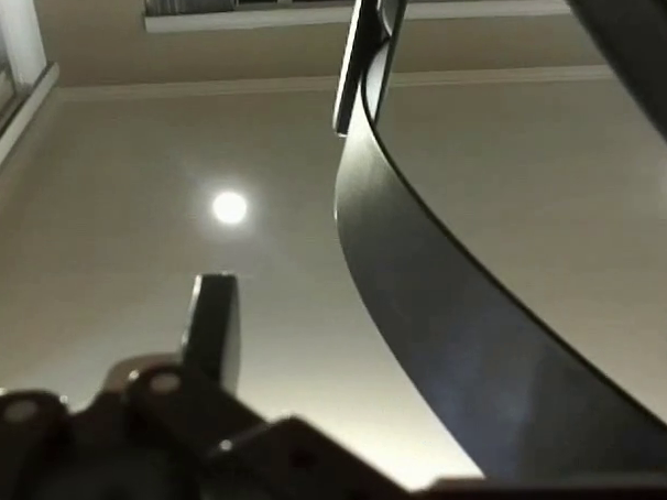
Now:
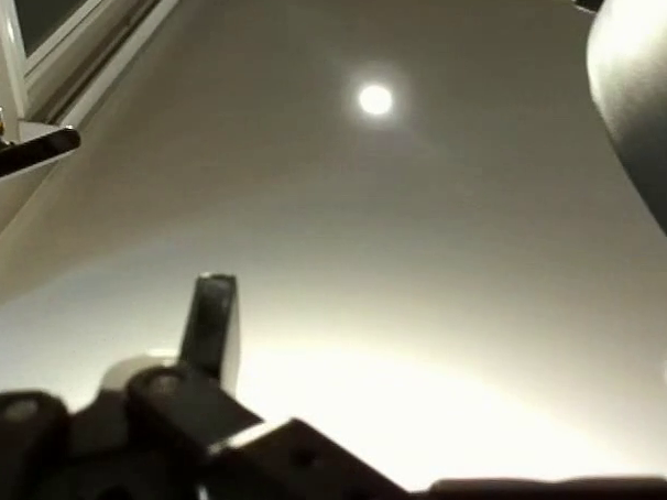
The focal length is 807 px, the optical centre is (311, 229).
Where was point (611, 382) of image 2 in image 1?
hidden
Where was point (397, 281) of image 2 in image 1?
[279, 384]
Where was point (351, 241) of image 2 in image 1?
hidden
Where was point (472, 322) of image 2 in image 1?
[359, 410]
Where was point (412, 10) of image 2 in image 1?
[251, 116]
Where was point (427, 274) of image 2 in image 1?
[307, 371]
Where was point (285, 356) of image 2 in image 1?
hidden
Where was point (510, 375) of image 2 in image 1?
[403, 456]
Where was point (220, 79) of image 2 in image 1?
[71, 212]
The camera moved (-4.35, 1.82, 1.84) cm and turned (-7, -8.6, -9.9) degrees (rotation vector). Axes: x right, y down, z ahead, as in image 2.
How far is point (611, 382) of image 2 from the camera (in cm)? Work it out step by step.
In image 1: hidden, so can't triangulate
Estimated depth ≈ 222.7 cm
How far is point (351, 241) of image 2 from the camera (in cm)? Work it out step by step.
In image 1: hidden, so can't triangulate
Estimated depth ≈ 266.7 cm
